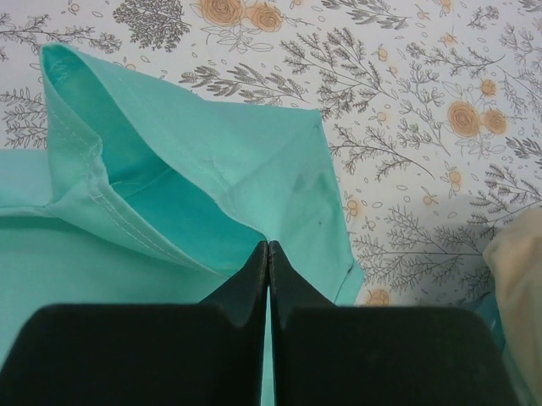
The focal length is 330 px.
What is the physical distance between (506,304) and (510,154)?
0.706ft

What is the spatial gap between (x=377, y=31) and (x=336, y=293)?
0.855 feet

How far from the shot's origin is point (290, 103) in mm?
292

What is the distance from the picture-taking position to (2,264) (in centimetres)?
20.4

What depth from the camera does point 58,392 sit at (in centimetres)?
2.9

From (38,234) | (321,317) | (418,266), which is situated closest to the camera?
(321,317)

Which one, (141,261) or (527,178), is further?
(527,178)

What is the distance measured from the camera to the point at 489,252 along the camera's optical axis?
8.89 inches

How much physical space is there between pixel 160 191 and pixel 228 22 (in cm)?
17.8

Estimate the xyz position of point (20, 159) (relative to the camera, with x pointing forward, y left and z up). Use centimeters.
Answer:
(22.3, 17.0, 3.2)

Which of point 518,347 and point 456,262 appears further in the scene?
point 456,262

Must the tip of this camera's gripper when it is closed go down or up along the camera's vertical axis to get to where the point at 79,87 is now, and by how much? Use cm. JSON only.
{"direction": "up", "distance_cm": 8.0}

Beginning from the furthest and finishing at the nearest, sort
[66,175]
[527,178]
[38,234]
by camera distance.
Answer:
1. [527,178]
2. [38,234]
3. [66,175]

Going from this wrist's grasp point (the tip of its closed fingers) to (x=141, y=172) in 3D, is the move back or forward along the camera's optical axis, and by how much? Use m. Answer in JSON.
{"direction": "forward", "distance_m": 0.054}

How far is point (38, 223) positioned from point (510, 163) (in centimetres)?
42.3

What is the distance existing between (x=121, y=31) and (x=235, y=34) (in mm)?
94

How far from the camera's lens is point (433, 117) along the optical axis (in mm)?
329

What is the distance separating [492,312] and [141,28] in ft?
1.095

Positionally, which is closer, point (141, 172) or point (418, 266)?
point (141, 172)

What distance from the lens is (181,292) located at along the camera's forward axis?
8.76 inches

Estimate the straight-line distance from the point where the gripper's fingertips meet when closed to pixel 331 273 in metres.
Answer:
0.131

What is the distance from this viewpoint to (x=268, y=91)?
0.289 meters

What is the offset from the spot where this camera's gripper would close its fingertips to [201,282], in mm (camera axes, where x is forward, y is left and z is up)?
(76, 46, -32)

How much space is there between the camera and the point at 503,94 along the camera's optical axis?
0.360 m

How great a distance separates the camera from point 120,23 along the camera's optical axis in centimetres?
26.7

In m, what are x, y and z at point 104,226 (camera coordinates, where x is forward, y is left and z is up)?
(0.194, 0.098, -0.011)

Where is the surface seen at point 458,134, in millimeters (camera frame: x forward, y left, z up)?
(333, -189, 73)
